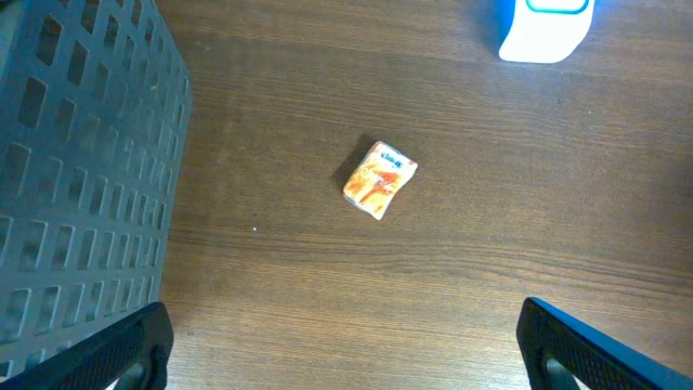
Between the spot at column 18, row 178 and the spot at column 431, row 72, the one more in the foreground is the spot at column 18, row 178.
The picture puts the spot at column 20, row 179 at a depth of 0.179 m.
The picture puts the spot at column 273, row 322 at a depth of 0.387 m.
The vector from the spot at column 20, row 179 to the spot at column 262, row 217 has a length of 0.243 m.
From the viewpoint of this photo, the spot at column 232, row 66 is 0.448 m away.
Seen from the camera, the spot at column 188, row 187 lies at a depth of 0.414 m.
